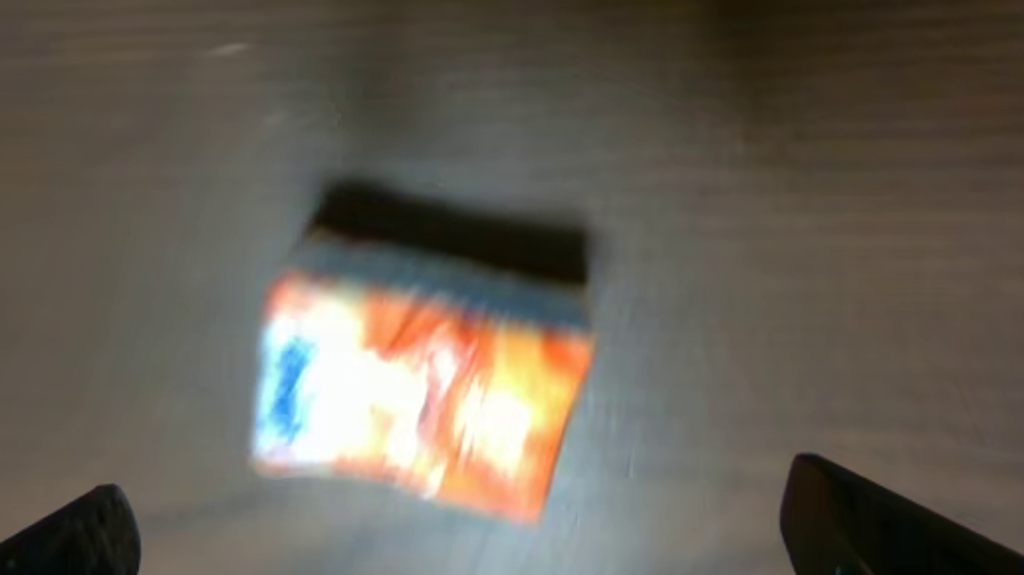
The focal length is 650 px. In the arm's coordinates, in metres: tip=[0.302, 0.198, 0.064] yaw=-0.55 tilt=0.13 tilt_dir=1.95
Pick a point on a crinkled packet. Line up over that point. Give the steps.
Crinkled packet: pixel (427, 345)
Where the gripper would land: (461, 398)
Offset right in the picture ≈ -0.007 m
Offset up in the picture ≈ 0.010 m
Picture right, in the arm's axes = (cos(yaw), sin(yaw)) = (cos(-0.55), sin(-0.55)) = (0.853, -0.523)
Picture up, in the arm's axes = (-sin(yaw), cos(yaw)) = (0.523, 0.853)
Move = offset right × picture right + offset up × picture up = -0.007 × (0.853, -0.523) + 0.010 × (0.523, 0.853) = (-0.001, 0.012) m
Goal = tip + move = (0.302, 0.198) + (-0.001, 0.012) = (0.301, 0.210) m
Distance to move = √((-0.001)² + 0.012²) = 0.012 m
Lined up before the move (within 0.02 m)? 0.012 < 0.02, so yes
